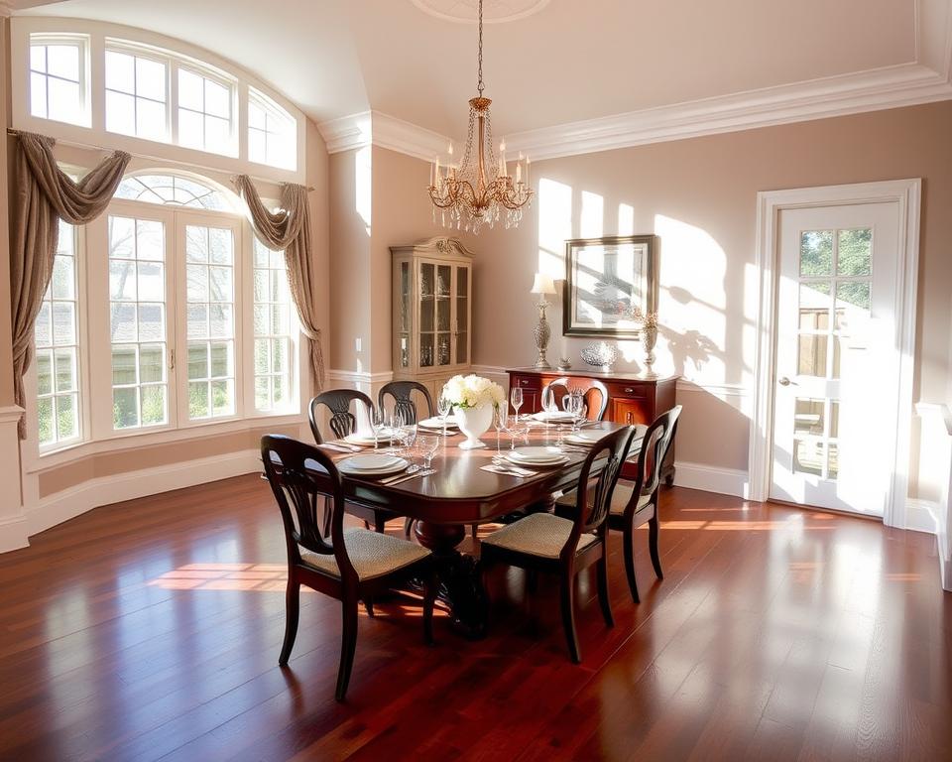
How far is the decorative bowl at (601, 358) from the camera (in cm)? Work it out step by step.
Opposite edges: (580, 356), (617, 356)
Physical size ≈ 32.3 cm
Size in the image = 617 - 580 = 37 px
Focal length ≈ 700 px
Depth = focal length × physical size / size in the image = 700 × 32.3 / 37 = 611.1 cm
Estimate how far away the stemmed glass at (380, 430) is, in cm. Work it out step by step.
Opposite edges: (373, 406), (379, 448)
Physical size ≈ 21.9 cm
Size in the image = √((379 - 373)² + (448 - 406)²) = 42 px
Depth = focal length × physical size / size in the image = 700 × 21.9 / 42 = 365.0 cm
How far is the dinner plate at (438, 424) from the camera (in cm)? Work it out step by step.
Opposite edges: (418, 423), (457, 423)
Physical size ≈ 23.0 cm
Size in the image = 457 - 418 = 39 px
Depth = focal length × physical size / size in the image = 700 × 23.0 / 39 = 412.8 cm
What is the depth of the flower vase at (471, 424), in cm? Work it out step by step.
Opposite edges: (474, 406), (474, 449)
Physical size ≈ 21.6 cm
Size in the image = 449 - 406 = 43 px
Depth = focal length × physical size / size in the image = 700 × 21.6 / 43 = 351.6 cm
